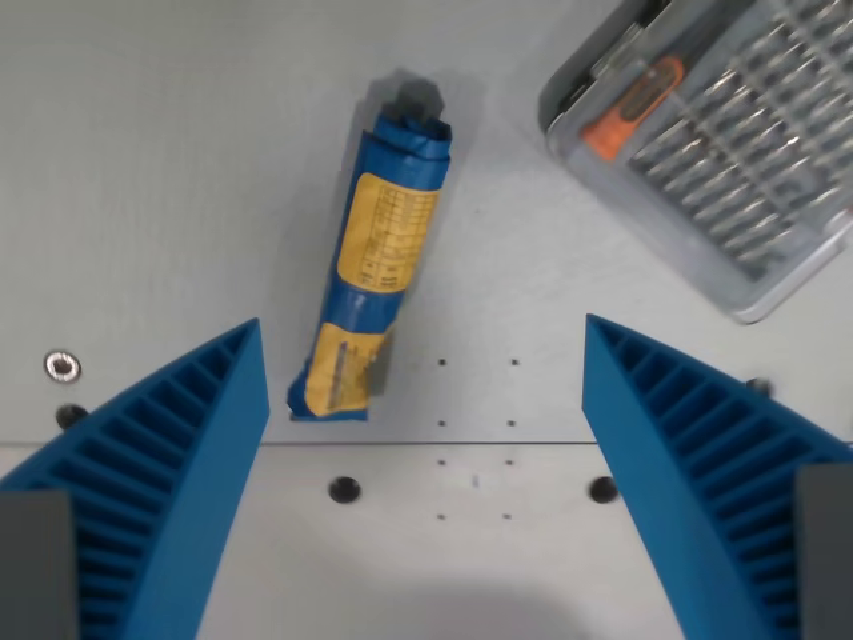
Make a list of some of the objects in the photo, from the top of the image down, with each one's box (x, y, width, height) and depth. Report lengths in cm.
1. clear plastic case: [546, 0, 307, 323]; 33.9 cm
2. orange screwdriver handle: [581, 57, 104, 104]; 33.4 cm
3. blue rolled plastic package: [288, 115, 164, 306]; 32.3 cm

